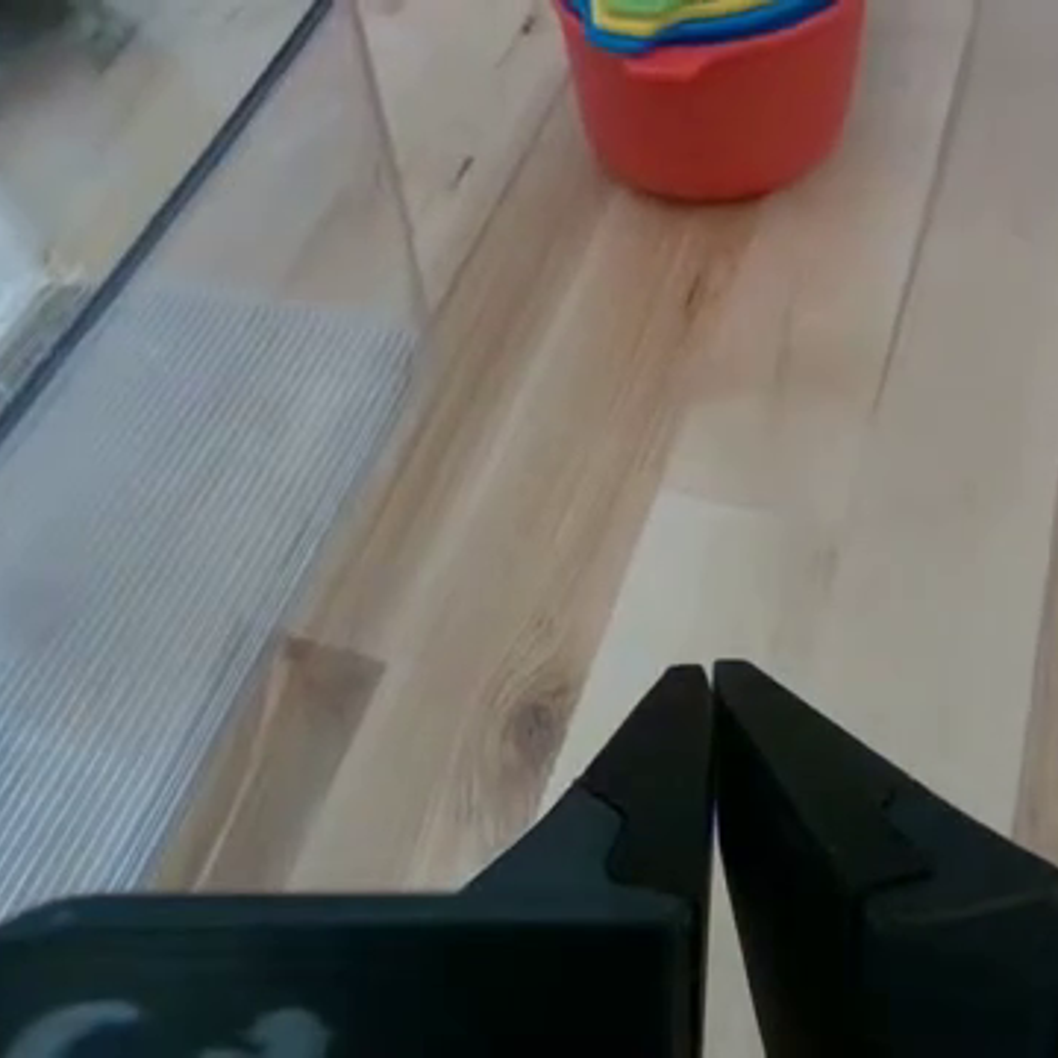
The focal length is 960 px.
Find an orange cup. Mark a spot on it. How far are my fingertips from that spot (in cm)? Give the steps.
Where the fingertips would meet: at (705, 706), depth ~ 11.0 cm
Orange cup: at (709, 116), depth ~ 23.5 cm
Ahead = object depth - fingertip depth = 23.5 - 11.0 = 12.5 cm
Right of the fingertips ~ 1.3 cm
Down from the fingertips ~ -12.4 cm
Total distance = sqrt(ahead**2 + right**2 + down**2) = sqrt(12.5**2 + 1.3**2 + (-12.4)**2) = 17.7 cm
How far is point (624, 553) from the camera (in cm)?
21.3
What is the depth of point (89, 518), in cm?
23.6
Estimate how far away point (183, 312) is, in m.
0.270
